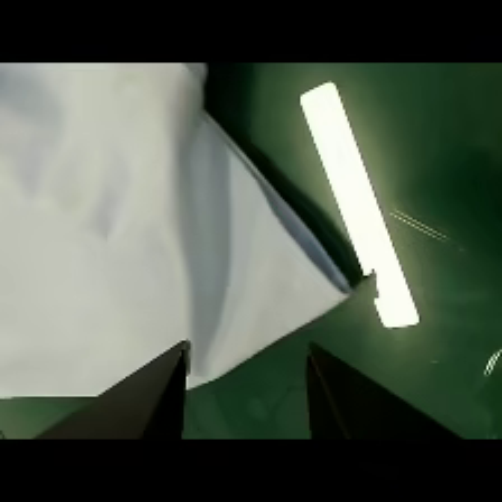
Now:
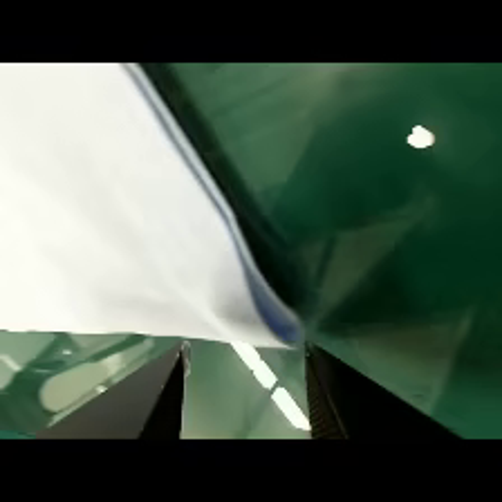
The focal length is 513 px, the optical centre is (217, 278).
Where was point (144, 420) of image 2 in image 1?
on the gripper
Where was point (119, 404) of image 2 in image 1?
on the gripper
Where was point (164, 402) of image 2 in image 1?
on the gripper
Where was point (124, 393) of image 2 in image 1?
on the gripper
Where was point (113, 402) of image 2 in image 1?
on the gripper
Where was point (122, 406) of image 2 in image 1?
on the gripper
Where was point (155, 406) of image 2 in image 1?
on the gripper
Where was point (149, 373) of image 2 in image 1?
on the gripper
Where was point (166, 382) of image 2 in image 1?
on the gripper
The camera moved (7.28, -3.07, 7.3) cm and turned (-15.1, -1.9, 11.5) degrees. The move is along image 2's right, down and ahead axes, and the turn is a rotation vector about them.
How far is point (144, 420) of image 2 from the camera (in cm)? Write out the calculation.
Match in image 1: it moves with the camera, so can't triangulate
Estimated depth ~ 11.8 cm
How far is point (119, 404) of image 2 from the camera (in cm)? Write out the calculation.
Match in image 1: it moves with the camera, so can't triangulate
Estimated depth ~ 11.8 cm
